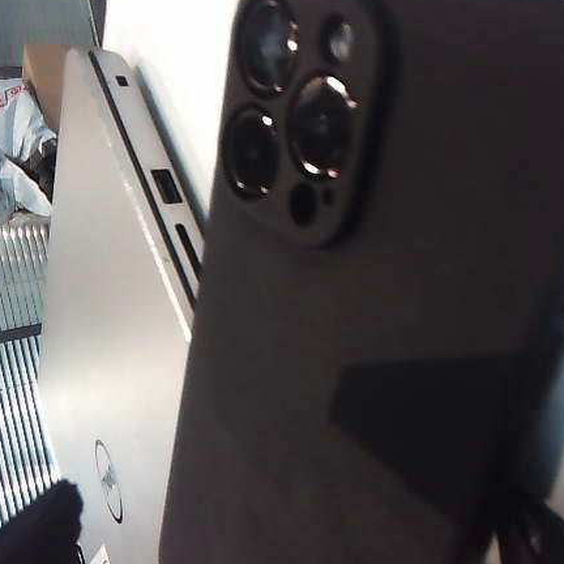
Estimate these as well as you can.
How far across, left or right, is the phone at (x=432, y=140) from the jaws? Reply in plain English. Compared with the fingertips, the phone sits off to the side by 2.1 cm right.
For the phone, give the up-or-down offset from the gripper's boresight in the wrist image. Reply in plain English. Looking through the wrist camera, the vertical separation between the gripper's forward line and the phone is 5.3 cm up.
How far are you from the laptop? Measure from the fingertips. Reply in plain English. Right now, the laptop is 12.6 cm from the gripper tips.
What forward distance along the tool axis separates the fingertips from the phone? Reply in plain English. Ignoring sideways offset, the phone is ahead of the fingertips along the gripper's pointing direction by 2.1 cm.
